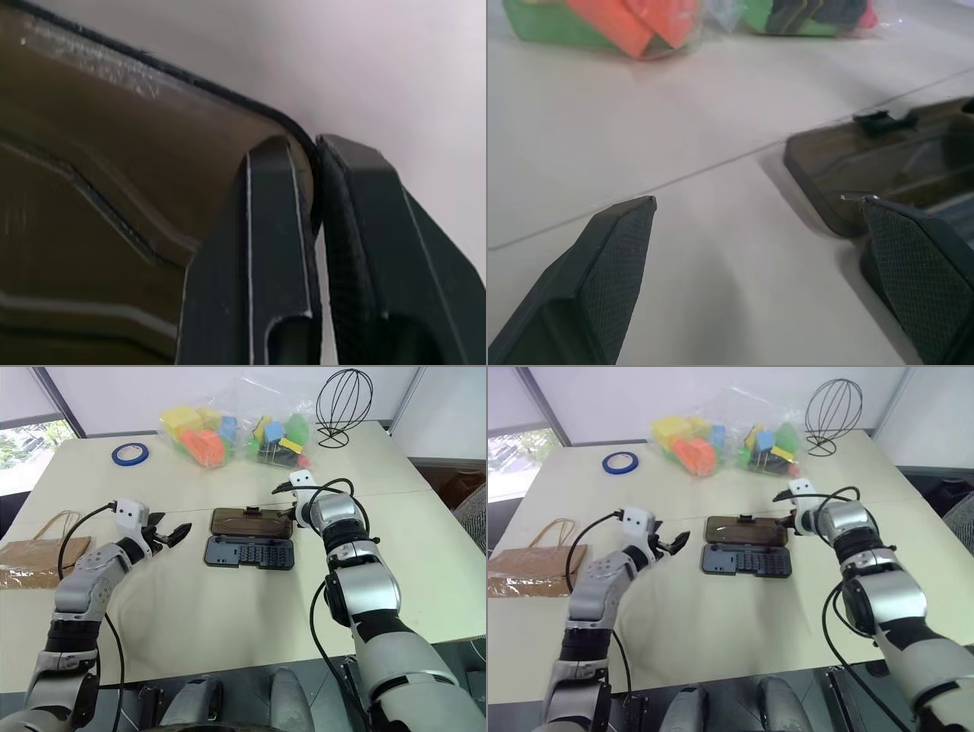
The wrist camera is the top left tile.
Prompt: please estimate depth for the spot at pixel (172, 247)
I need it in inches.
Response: 3.9 inches

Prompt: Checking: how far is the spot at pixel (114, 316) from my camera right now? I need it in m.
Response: 0.097 metres

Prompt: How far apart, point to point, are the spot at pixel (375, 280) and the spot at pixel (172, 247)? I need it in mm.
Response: 44 millimetres

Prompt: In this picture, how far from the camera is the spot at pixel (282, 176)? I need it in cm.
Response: 7.8 centimetres

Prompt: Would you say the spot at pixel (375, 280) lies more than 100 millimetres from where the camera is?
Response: no

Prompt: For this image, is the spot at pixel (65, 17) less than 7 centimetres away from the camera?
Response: no

